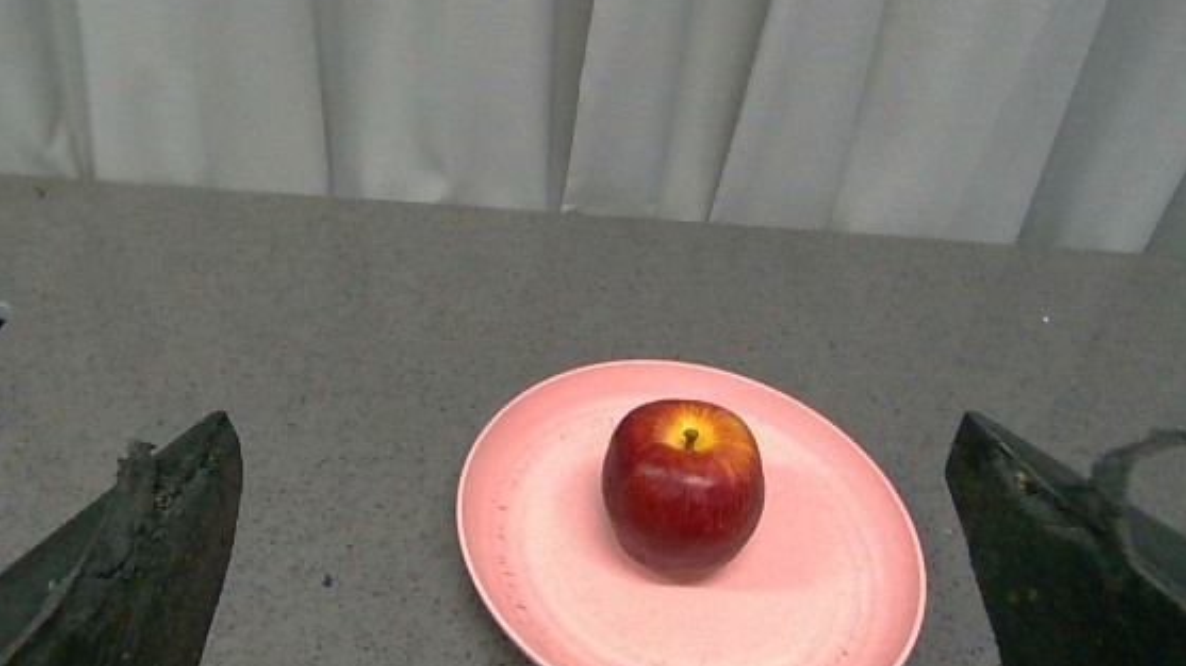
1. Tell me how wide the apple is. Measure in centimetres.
I'd say 7.4 cm.
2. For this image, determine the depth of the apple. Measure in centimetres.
The depth is 38.0 cm.
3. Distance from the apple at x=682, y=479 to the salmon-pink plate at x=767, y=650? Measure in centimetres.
Looks like 9.0 cm.
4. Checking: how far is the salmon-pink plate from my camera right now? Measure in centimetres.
Depth: 38.6 cm.
